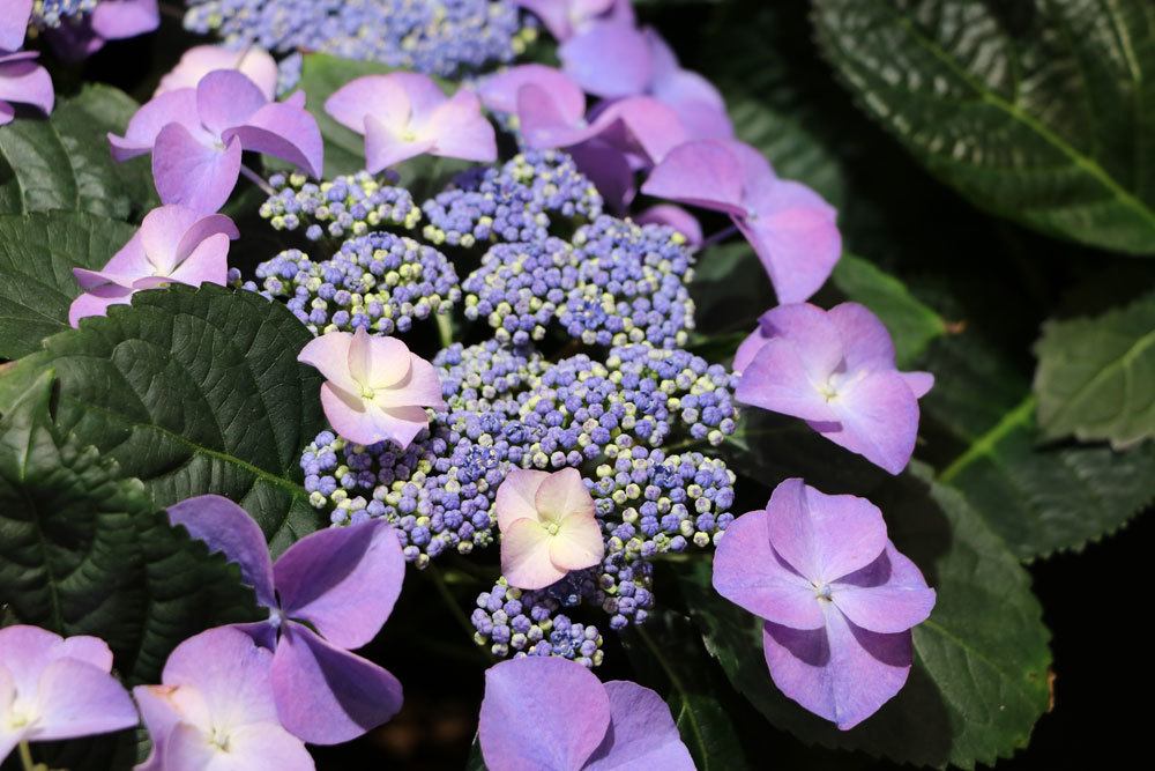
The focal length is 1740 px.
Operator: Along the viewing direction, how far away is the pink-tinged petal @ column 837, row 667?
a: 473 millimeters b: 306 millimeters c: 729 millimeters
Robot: b
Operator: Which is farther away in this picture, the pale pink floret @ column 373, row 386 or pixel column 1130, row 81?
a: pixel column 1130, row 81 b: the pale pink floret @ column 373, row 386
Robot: a
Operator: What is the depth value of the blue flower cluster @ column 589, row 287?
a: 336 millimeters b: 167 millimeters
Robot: a
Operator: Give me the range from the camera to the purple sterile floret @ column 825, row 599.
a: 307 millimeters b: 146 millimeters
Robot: a
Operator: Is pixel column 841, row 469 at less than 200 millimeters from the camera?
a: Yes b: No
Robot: b
